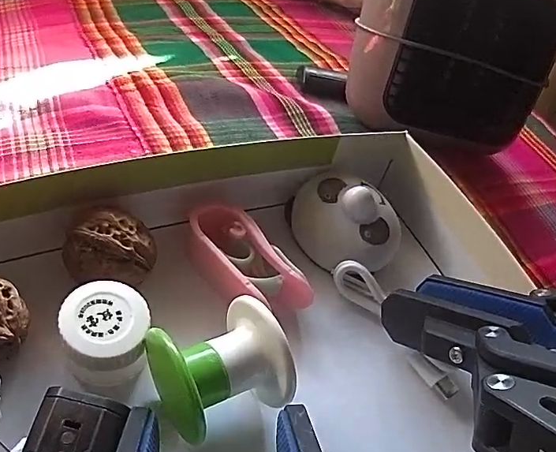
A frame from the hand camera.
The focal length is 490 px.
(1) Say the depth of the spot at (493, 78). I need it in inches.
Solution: 9.4 in
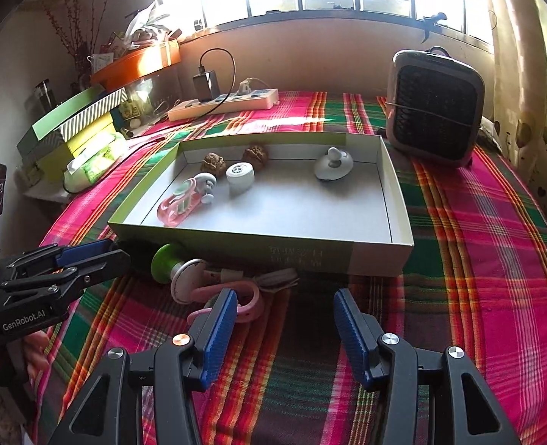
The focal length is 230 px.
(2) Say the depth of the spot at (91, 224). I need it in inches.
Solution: 9.6 in
